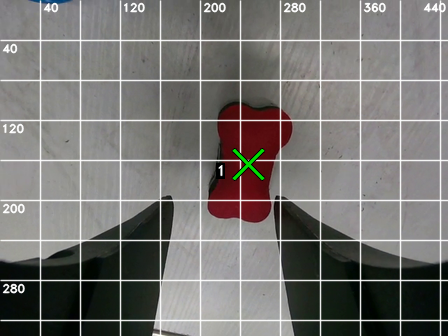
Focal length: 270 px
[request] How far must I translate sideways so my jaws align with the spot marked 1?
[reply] Something like 1.5 centimeters right.
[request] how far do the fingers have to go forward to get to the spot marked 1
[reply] 1.7 centimeters ahead.
